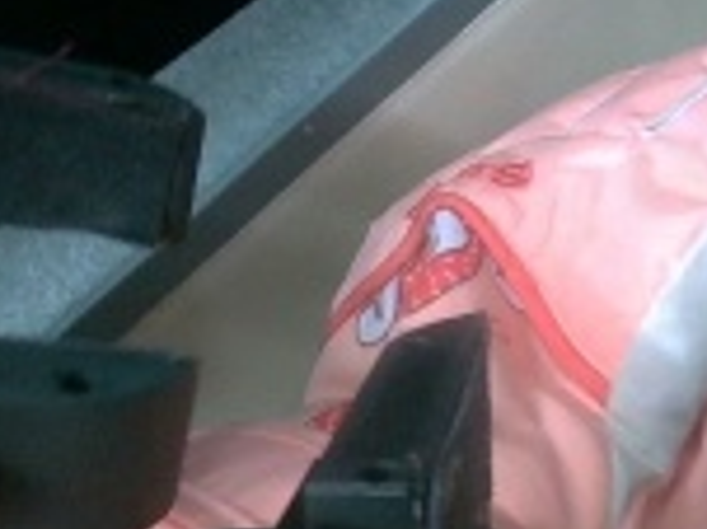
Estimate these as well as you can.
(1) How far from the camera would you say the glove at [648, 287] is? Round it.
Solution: 14 centimetres, roughly.
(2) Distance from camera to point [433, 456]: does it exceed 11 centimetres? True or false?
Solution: false
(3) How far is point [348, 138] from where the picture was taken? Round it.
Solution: It's roughly 24 centimetres from the lens.
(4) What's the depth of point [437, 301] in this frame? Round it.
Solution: 15 centimetres, roughly.
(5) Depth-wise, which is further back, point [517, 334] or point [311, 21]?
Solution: Point [311, 21].
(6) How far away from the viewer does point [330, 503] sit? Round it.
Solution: Maybe 7 centimetres.
